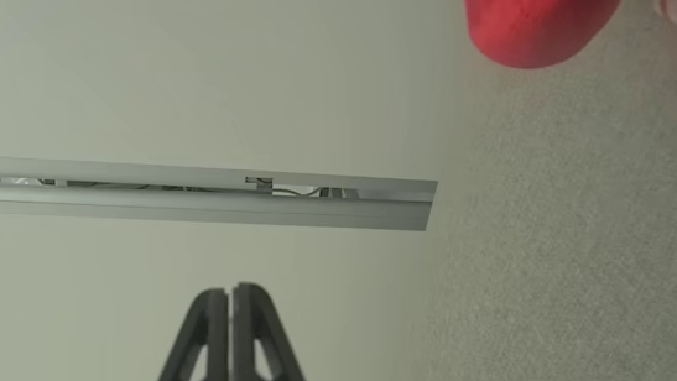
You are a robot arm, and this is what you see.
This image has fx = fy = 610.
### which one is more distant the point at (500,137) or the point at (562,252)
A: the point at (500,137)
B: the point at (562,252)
A

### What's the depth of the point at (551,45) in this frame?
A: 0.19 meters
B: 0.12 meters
A

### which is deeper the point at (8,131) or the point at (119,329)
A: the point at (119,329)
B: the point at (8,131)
A

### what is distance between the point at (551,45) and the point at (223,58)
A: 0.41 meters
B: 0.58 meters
B

